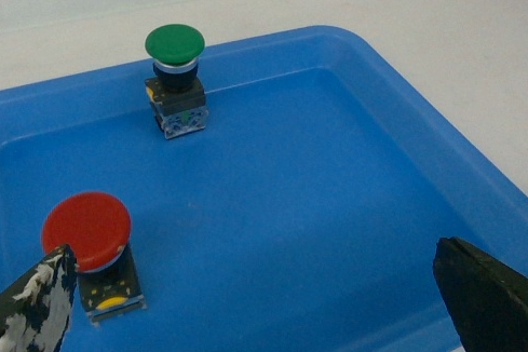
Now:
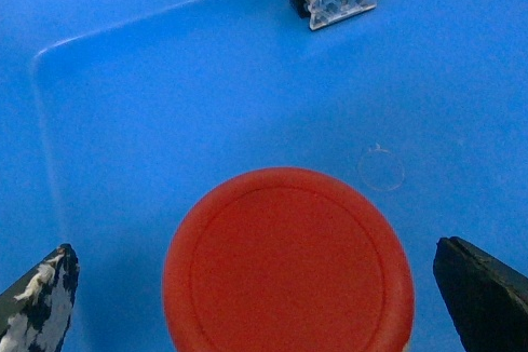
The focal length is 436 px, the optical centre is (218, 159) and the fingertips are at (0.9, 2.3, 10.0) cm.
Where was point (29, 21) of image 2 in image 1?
out of view
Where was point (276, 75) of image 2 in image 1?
[143, 163]
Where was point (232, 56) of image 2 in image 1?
[118, 152]
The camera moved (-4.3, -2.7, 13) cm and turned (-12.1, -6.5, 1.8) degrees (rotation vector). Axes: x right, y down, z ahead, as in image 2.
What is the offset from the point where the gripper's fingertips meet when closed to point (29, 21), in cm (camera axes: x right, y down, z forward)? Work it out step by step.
Match in image 1: out of view, so can't triangulate
Estimated depth ≈ 17.9 cm
Right of the camera = (x − centre x) × depth / focal length = (29 − 218) × 17.9 / 436 = -7.8 cm
Down from the camera = (y − centre y) × depth / focal length = (21 − 159) × 17.9 / 436 = -5.7 cm
From the fingertips = (right, down, depth) − fingertips = (-7.8, -5.7, 17.9) − (0.9, 2.3, 10.0) = (-8.7, -8.0, 7.9) cm
Between the fingers? no
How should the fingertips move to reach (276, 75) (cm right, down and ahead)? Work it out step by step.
Match in image 1: (143, 163)
Lens distortion: small
Corrected for the turn = (143, 163) rotated by (12.1, 6.5, -1.8) degrees = (191, 72)
Parallax in x = 191 − 276 = -85 px
Pixels from centre = 191 − 218 = -27 px
Depth = (focal length × move right − pixels from centre × move ahead) / parallax = (436 × (-4.3) − (-27) × 13) / (-85) = (-1874.8 − (-351)) / (-85) = -1523.8 / (-85) = 17.9 cm
Right of the camera = (x − centre x) × depth / focal length = (276 − 218) × 17.9 / 436 = 2.4 cm
Down from the camera = (y − centre y) × depth / focal length = (75 − 159) × 17.9 / 436 = -3.4 cm
From the fingertips = (right, down, depth) − fingertips = (2.4, -3.4, 17.9) − (0.9, 2.3, 10.0) = (1.5, -5.7, 7.9) cm
Between the fingers? no
